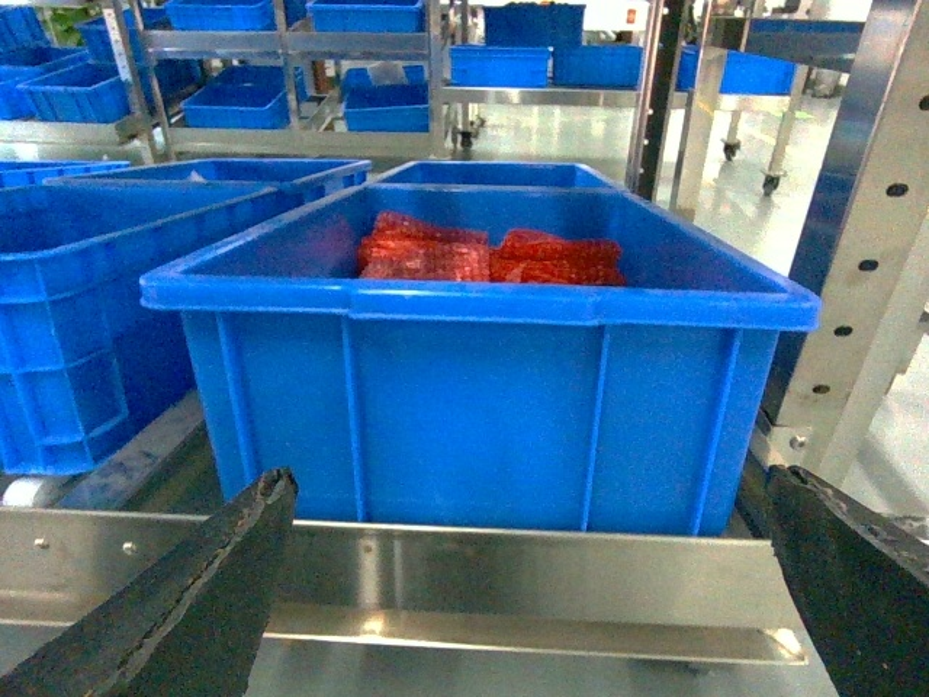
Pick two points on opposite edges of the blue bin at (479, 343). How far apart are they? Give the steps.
True span ≈ 32.0 cm
Endpoints: (186, 333), (773, 355)
Span in the image = √((773 - 186)² + (355 - 333)²) = 587 px
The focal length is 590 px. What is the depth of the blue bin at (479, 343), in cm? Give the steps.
Distance = focal length × true span / span in the image = 590 × 32.0 / 587 = 32.2 cm
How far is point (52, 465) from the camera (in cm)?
41.8
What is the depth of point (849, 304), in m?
0.406
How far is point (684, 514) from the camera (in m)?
0.352
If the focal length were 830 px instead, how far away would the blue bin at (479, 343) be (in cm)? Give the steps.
Distance = focal length × true span / span in the image = 830 × 32.0 / 587 = 45.2 cm
